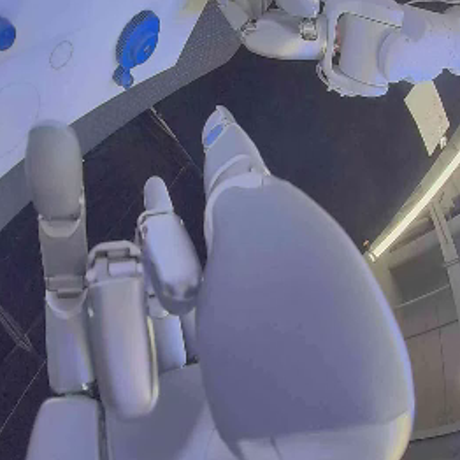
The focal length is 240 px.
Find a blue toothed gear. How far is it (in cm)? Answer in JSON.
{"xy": [139, 37], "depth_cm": 21.9}
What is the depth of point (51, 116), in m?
0.20
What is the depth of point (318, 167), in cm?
108.9
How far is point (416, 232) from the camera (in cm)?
230.0
